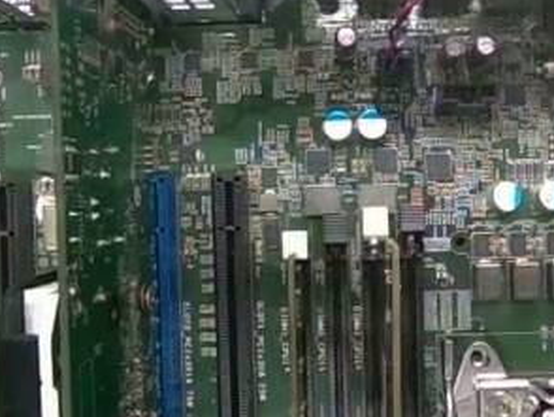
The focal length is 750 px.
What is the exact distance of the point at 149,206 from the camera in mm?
196

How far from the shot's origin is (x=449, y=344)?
7.90 inches

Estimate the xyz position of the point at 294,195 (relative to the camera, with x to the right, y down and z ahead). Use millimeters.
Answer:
(5, -4, 209)

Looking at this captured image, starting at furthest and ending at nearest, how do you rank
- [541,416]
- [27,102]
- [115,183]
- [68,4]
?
1. [27,102]
2. [541,416]
3. [115,183]
4. [68,4]

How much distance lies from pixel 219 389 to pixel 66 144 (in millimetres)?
94

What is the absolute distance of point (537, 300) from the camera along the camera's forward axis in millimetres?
202

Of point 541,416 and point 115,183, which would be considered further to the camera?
point 541,416

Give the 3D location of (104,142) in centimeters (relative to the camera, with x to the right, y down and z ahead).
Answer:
(-3.6, -1.4, 16.4)

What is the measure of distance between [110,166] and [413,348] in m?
0.096

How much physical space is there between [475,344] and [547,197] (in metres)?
0.045

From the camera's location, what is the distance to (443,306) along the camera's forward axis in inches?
8.06

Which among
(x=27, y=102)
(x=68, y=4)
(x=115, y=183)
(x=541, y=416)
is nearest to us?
(x=68, y=4)

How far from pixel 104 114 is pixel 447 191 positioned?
0.095m

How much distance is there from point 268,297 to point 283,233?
2.8cm

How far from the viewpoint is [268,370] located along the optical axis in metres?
0.210

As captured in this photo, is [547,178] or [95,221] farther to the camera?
[547,178]

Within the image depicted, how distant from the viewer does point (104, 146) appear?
0.537 feet

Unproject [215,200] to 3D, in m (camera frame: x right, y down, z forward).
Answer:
(-0.016, -0.002, 0.202)

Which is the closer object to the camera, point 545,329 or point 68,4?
point 68,4

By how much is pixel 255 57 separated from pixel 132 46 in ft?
0.128

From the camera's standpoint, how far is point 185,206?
8.36 inches

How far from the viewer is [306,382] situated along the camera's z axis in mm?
207

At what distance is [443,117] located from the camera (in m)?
0.205
